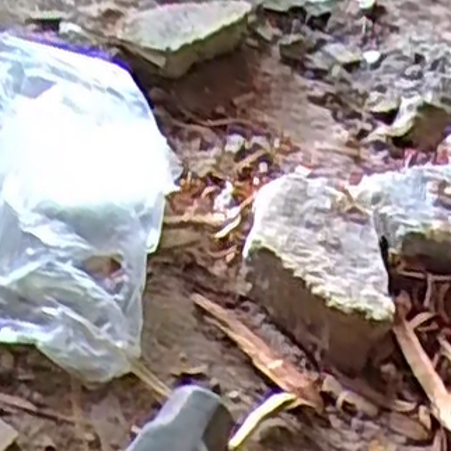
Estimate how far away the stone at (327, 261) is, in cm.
68.5
